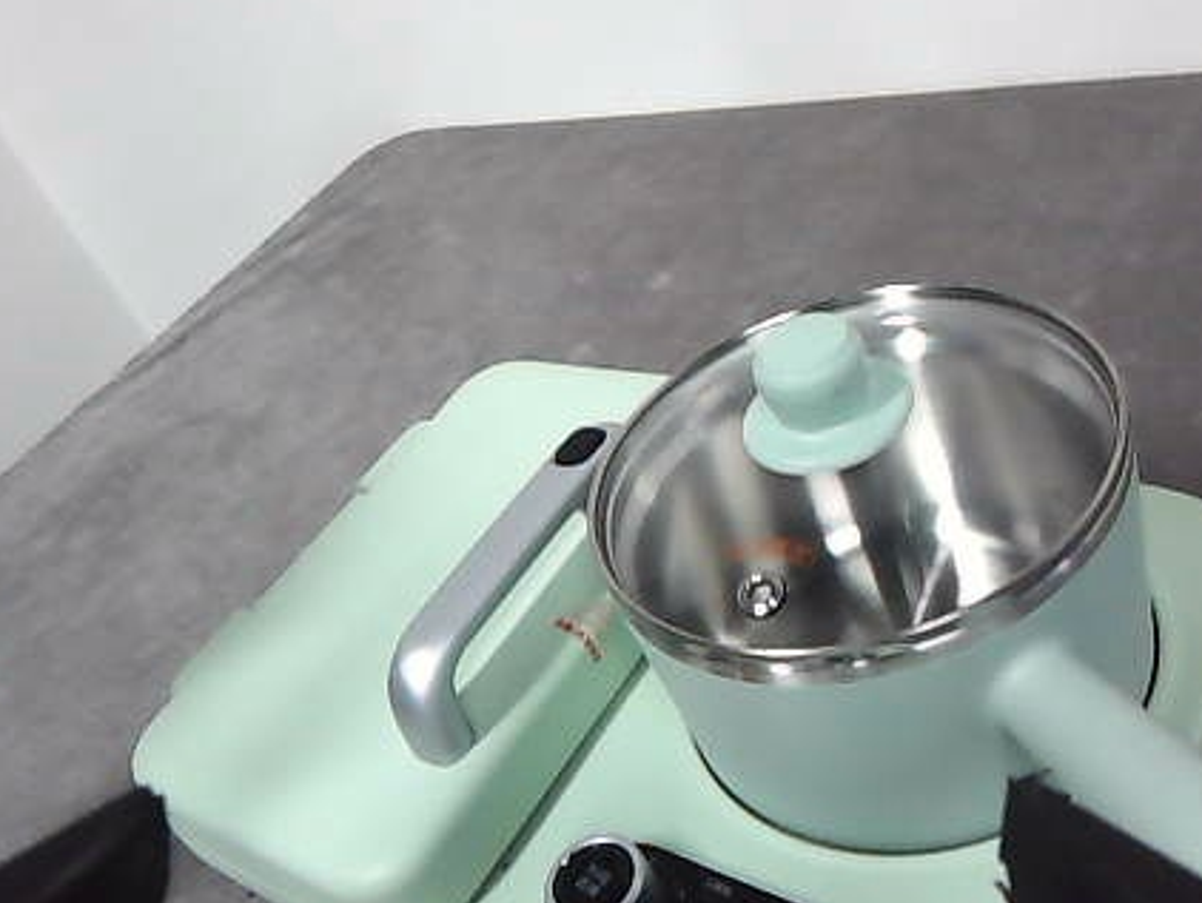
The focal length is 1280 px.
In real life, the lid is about 0.155 meters long.
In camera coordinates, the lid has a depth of 0.370 meters.
